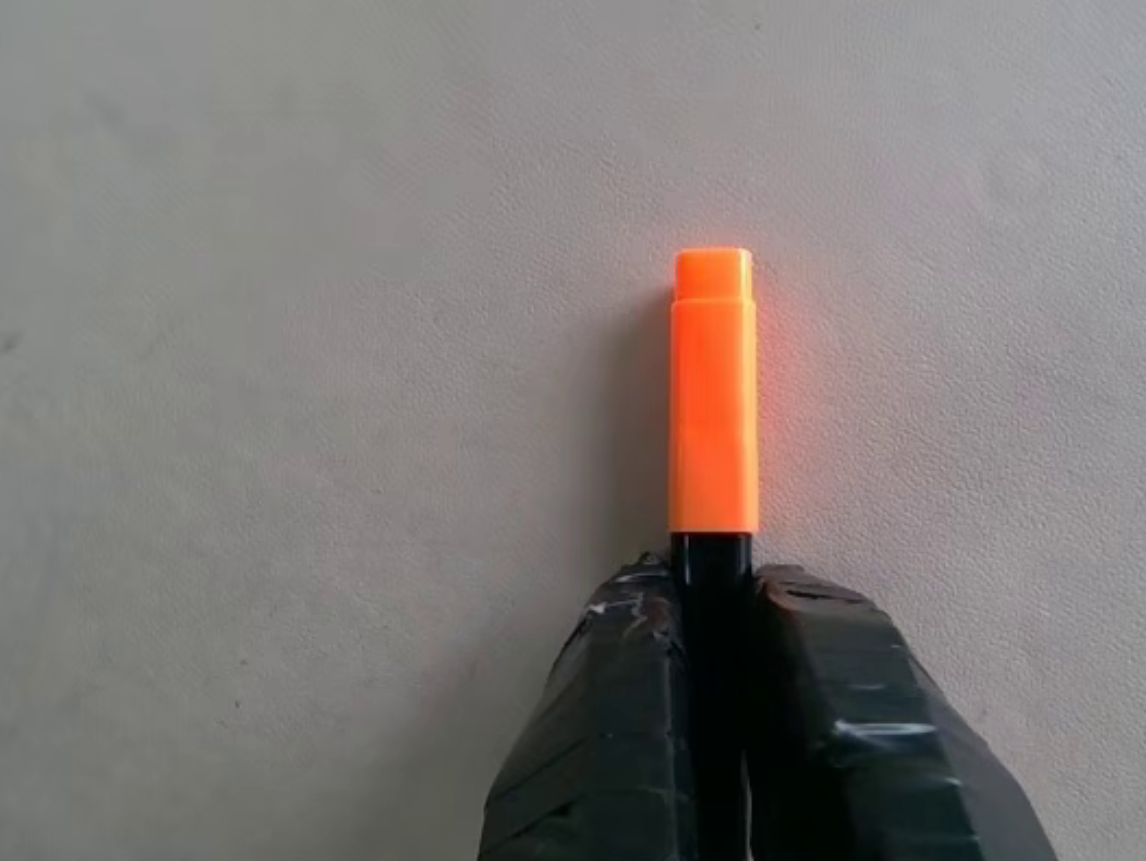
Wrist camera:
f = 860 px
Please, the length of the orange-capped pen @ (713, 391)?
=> 3.2 cm.
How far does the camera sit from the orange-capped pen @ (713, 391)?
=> 9.8 cm.
